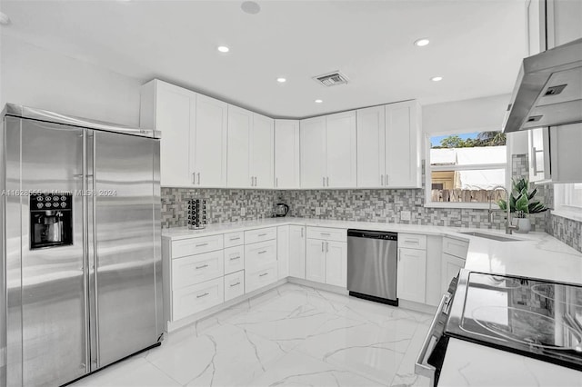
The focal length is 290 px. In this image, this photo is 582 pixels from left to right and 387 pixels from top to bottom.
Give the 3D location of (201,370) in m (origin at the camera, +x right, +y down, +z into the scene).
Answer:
(-0.67, 1.31, 2.14)

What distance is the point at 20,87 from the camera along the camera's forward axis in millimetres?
2246

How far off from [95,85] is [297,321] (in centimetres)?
300

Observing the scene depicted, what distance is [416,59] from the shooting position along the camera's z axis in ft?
8.30

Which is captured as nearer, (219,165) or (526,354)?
(526,354)

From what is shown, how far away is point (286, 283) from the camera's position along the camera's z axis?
13.8 ft

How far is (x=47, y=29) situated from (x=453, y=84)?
143 inches

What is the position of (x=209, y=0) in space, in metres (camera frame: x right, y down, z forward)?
(-0.50, -1.19, 1.78)

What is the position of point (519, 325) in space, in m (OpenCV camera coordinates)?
(0.66, 0.38, 0.83)

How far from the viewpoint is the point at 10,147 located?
1750 millimetres

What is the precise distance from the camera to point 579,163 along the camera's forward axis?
1.35 meters

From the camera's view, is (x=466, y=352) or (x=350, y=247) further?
(x=350, y=247)

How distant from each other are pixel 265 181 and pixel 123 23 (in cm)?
248

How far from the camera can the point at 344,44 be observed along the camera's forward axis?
2.29 meters

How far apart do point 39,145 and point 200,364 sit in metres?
1.90

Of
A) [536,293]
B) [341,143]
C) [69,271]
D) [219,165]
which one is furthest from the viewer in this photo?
[341,143]

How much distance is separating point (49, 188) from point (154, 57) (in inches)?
52.9

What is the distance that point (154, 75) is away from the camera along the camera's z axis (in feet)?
9.34

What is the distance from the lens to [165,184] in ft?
9.40

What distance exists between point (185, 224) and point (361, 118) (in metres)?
2.66

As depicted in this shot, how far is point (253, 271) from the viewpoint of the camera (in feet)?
11.6

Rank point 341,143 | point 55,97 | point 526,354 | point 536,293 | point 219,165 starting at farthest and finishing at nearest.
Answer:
1. point 341,143
2. point 219,165
3. point 55,97
4. point 536,293
5. point 526,354

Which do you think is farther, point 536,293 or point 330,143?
point 330,143
